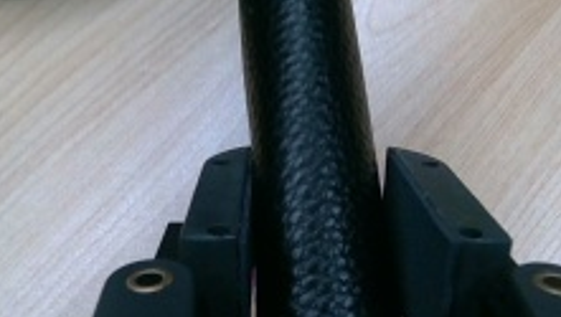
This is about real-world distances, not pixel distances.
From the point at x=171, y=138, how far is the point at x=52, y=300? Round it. 6 cm
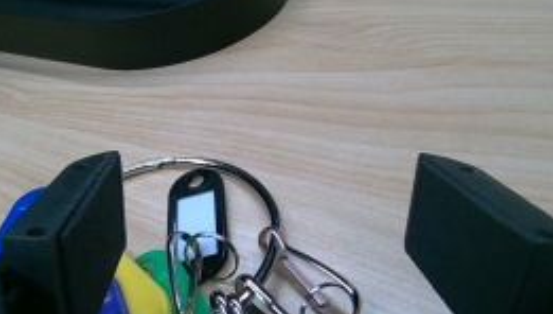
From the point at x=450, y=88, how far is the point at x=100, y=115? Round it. 16 cm
